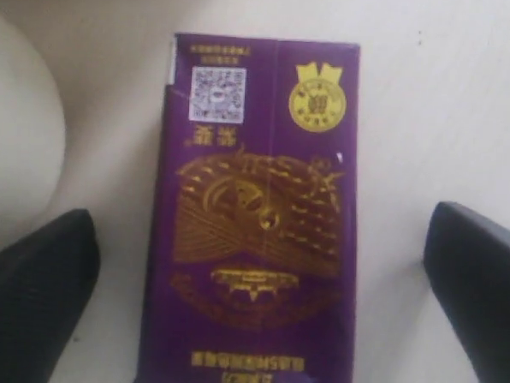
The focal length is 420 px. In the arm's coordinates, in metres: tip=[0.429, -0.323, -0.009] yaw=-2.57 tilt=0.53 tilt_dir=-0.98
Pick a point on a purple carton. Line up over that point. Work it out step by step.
Purple carton: at (259, 203)
Where the gripper would land: (267, 270)
Offset right in the image ≈ -0.002 m
Offset up in the image ≈ 0.017 m
Image right, in the arm's axes = (cos(yaw), sin(yaw)) = (cos(-2.57), sin(-2.57)) = (-0.841, -0.541)
Image up, in the arm's axes = (-sin(yaw), cos(yaw)) = (0.541, -0.841)
Move = offset right × image right + offset up × image up = -0.002 × (-0.841, -0.541) + 0.017 × (0.541, -0.841) = (0.011, -0.013) m
Target = tip + move = (0.429, -0.323) + (0.011, -0.013) = (0.440, -0.336) m
Length of the move = √(0.011² + (-0.013)²) = 0.017 m
Lined up before moving (within 0.02 m)? 0.017 < 0.02, so yes
